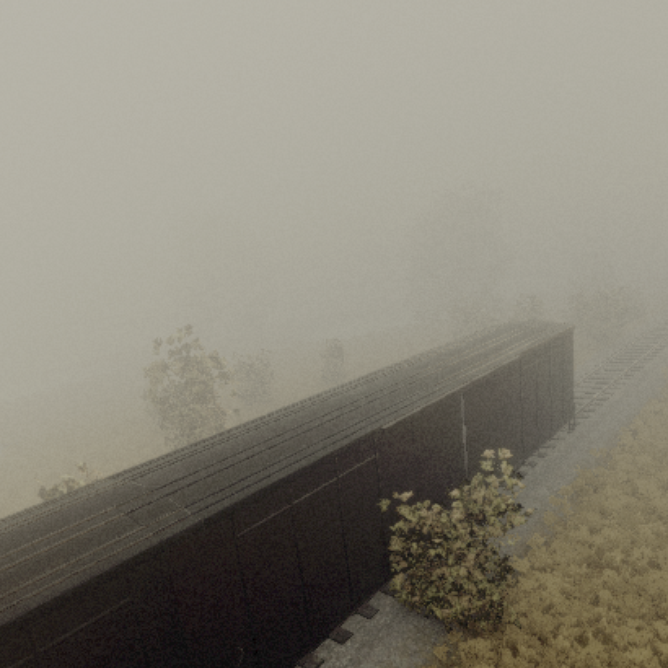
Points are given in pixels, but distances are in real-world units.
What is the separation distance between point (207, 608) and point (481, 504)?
654 cm

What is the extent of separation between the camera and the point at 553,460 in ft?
66.5

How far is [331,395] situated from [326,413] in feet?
6.19

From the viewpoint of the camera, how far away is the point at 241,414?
108ft

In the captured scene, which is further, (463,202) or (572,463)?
(463,202)

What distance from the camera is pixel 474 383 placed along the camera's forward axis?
47.3 ft

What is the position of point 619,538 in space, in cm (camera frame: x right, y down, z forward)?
(803, 586, 1488)

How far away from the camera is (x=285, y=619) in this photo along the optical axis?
8.96 metres

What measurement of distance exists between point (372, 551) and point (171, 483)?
4.91 m

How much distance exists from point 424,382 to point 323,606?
6526mm

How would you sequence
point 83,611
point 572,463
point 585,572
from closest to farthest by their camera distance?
point 83,611 < point 585,572 < point 572,463

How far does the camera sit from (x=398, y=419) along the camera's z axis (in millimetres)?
11658

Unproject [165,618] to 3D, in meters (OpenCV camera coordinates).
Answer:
(-2.49, 4.21, 7.05)

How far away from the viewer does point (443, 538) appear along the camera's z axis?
1059cm

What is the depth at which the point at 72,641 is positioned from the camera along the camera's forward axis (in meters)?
6.00

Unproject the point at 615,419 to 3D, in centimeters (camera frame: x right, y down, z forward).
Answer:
(1254, 403, 2438)

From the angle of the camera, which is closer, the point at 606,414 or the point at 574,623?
the point at 574,623

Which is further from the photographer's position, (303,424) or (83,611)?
(303,424)

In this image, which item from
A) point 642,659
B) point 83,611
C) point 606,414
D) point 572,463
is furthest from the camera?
point 606,414
